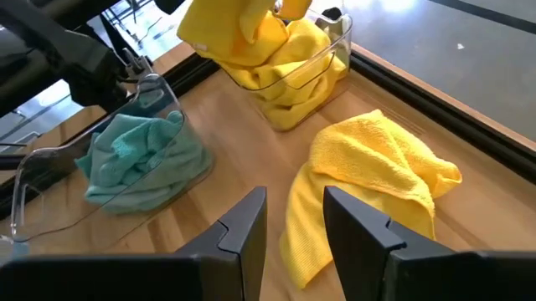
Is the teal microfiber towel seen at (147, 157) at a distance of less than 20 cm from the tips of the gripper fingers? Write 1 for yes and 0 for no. 0
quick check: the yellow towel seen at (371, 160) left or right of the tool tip Relative to the end effector, the yellow towel seen at (371, 160) falls on the right.
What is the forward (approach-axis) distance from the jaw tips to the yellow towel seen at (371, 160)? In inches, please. Along the tool axis, the yellow towel seen at (371, 160) sits beyond the tool tip by 7.9 in.
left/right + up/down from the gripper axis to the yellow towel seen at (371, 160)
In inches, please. To line the gripper up with the yellow towel seen at (371, 160) in its own frame, it should move 4.1 in right and 2.6 in down.
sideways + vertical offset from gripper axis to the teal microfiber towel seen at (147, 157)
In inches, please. To line the gripper up with the teal microfiber towel seen at (147, 157) in its own frame, it should move 7.3 in left and 3.3 in down.
